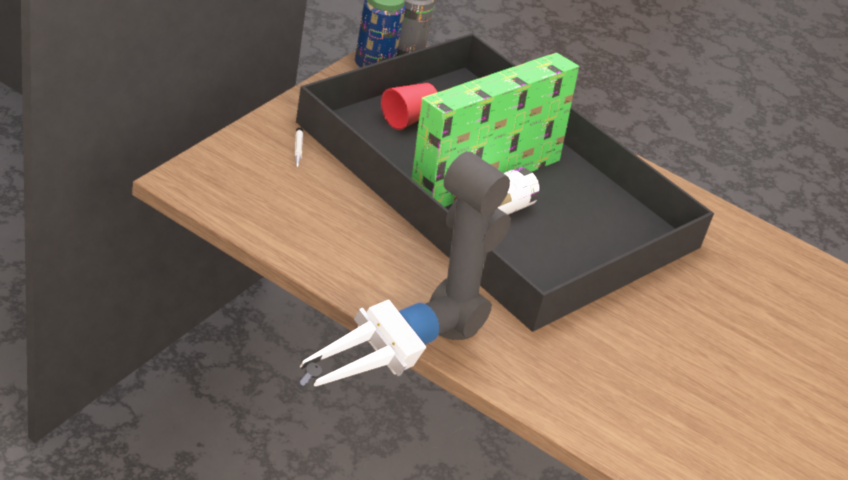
Is the point at (637, 145) further away from the camera than the marker @ (298, 145)? True or false?
true
Along the viewing direction, how far away is the box @ (496, 121)?
2.20 metres
Find the distance between the box @ (496, 121) and the marker @ (298, 145).
0.34 metres
please estimate depth for the cup @ (404, 104)
2.41 metres
From this vantage point, how far off is the point at (93, 366)?
2.75 metres
